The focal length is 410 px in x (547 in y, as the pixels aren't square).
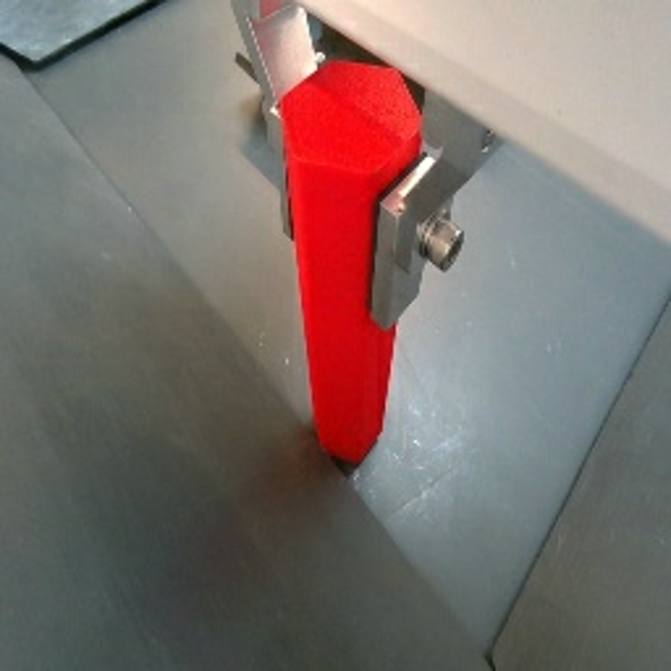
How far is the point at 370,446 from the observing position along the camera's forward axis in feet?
0.714

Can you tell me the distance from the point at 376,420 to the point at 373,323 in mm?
64

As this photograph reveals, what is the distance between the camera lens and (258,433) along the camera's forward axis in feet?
0.660

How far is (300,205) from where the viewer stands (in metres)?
0.116

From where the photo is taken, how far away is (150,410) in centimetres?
17.2

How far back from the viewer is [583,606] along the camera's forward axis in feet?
0.590

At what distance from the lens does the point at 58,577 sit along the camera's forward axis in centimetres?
11.3

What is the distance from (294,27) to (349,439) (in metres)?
0.135

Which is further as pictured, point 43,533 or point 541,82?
point 43,533

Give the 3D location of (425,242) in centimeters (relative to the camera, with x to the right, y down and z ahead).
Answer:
(2.7, -1.9, 11.2)

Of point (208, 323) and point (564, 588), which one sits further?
point (208, 323)

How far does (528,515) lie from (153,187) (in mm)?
305

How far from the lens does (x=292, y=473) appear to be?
0.644ft

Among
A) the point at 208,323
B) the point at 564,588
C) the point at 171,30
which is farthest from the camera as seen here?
the point at 171,30

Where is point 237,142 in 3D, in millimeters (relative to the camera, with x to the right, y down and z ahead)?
(-74, -118, 334)

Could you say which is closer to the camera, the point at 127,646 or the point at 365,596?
the point at 127,646

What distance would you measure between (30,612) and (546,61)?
0.147m

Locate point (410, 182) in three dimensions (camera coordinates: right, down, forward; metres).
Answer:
(0.021, -0.030, 0.107)

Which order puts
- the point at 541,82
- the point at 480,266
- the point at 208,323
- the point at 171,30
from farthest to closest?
1. the point at 171,30
2. the point at 480,266
3. the point at 208,323
4. the point at 541,82

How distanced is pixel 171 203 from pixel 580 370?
0.974 ft

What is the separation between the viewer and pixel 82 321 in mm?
187

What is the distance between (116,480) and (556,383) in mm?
245

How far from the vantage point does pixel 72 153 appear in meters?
0.295
